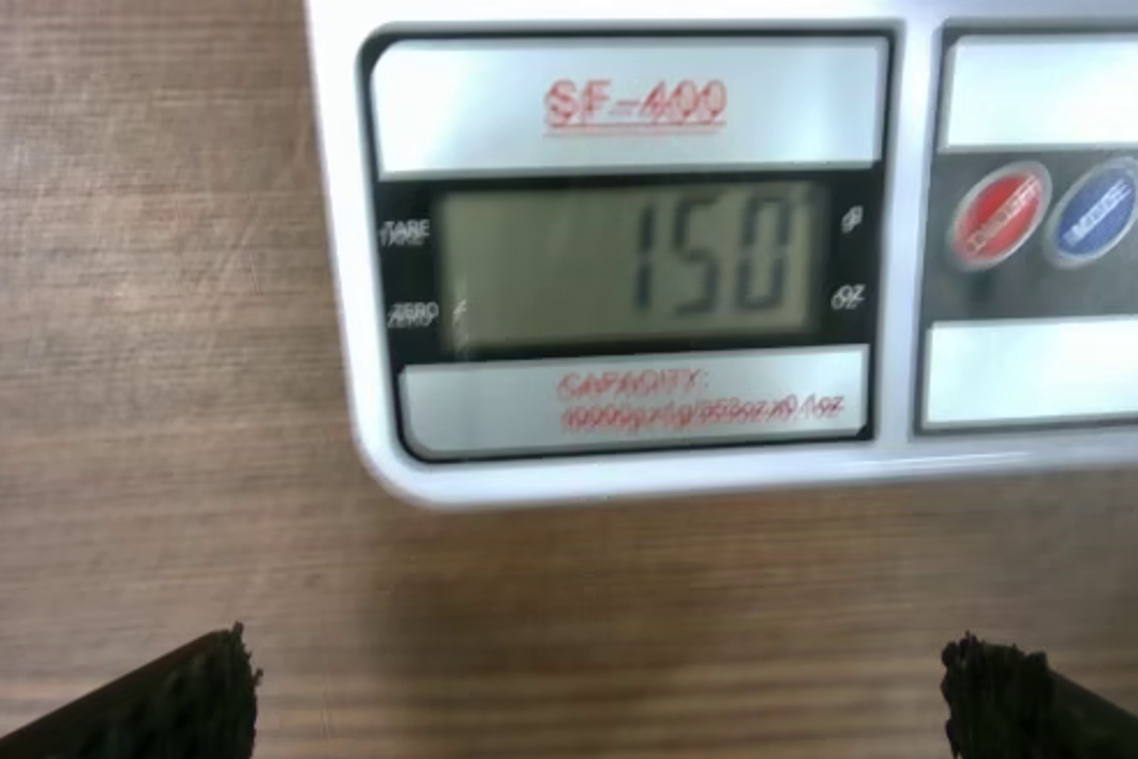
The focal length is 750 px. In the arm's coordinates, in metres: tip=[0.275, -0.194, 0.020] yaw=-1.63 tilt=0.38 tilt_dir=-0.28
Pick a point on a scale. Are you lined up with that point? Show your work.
Scale: pixel (788, 243)
Where the gripper would land: (595, 603)
Offset right in the picture ≈ 0.025 m
Offset up in the picture ≈ 0.057 m
Picture right, in the arm's axes = (cos(yaw), sin(yaw)) = (cos(-1.63), sin(-1.63)) = (-0.059, -0.998)
Picture up, in the arm's axes = (-sin(yaw), cos(yaw)) = (0.998, -0.059)
Move = offset right × picture right + offset up × picture up = 0.025 × (-0.059, -0.998) + 0.057 × (0.998, -0.059) = (0.055, -0.028) m
Goal = tip + move = (0.275, -0.194) + (0.055, -0.028) = (0.330, -0.222) m
Distance to move = √(0.055² + (-0.028)²) = 0.062 m
Lined up (within 0.02 m)? 0.062 ≥ 0.02, so no
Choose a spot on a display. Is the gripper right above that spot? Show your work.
Display: pixel (624, 264)
Where the gripper would land: (595, 603)
Offset right in the picture ≈ 0.003 m
Offset up in the picture ≈ 0.053 m
Picture right, in the arm's axes = (cos(yaw), sin(yaw)) = (cos(-1.63), sin(-1.63)) = (-0.059, -0.998)
Picture up, in the arm's axes = (-sin(yaw), cos(yaw)) = (0.998, -0.059)
Move = offset right × picture right + offset up × picture up = 0.003 × (-0.059, -0.998) + 0.053 × (0.998, -0.059) = (0.053, -0.006) m
Goal = tip + move = (0.275, -0.194) + (0.053, -0.006) = (0.328, -0.200) m
Distance to move = √(0.053² + (-0.006)²) = 0.053 m
Lined up (within 0.02 m)? 0.053 ≥ 0.02, so no
